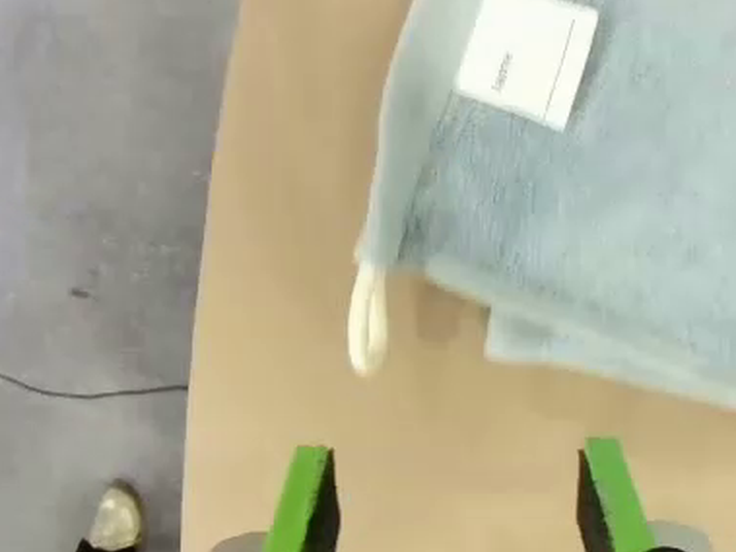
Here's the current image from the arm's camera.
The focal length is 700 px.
(1) In terms of distance to the camera, which is greater: the point at (323, 424) or the point at (470, 193)?
Solution: The point at (323, 424)
(2) The point at (37, 341) or the point at (455, 51), which one's closer?
Solution: The point at (455, 51)
(3) does the point at (655, 512) exceed 400 millimetres in distance from the camera
Solution: No
(4) I'd like the distance from the camera to the point at (278, 253). Roughly is fine. Spell it out.
Solution: Two hundred eighteen millimetres
